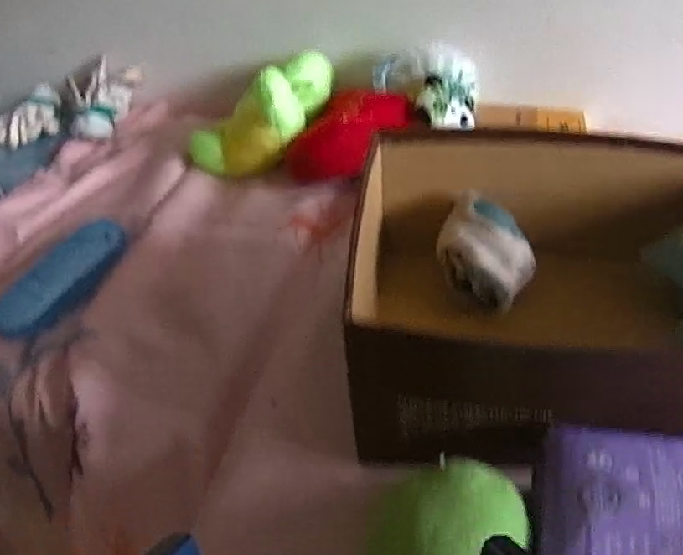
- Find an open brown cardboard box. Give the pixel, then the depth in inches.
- (620, 373), 10 inches
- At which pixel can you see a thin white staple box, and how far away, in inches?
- Thin white staple box not visible
